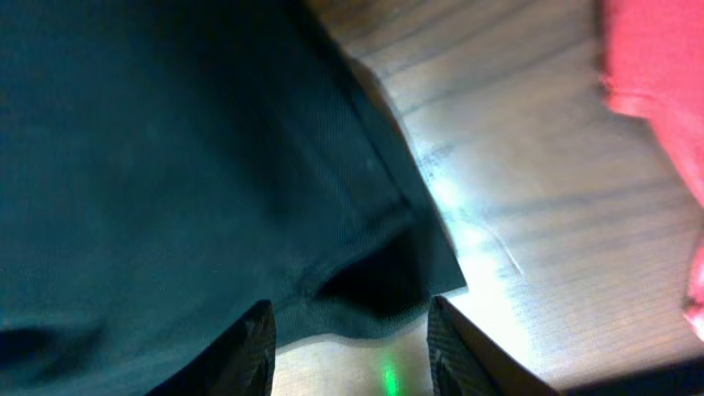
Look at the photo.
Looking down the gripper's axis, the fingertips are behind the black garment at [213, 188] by 5 centimeters.
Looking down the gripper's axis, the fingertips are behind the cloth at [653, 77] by 4 centimeters.
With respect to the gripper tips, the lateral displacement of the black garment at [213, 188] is 5 centimeters to the left.
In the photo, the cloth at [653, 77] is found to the right of the gripper.
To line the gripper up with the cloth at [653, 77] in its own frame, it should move 9 centimeters to the right and 6 centimeters up.
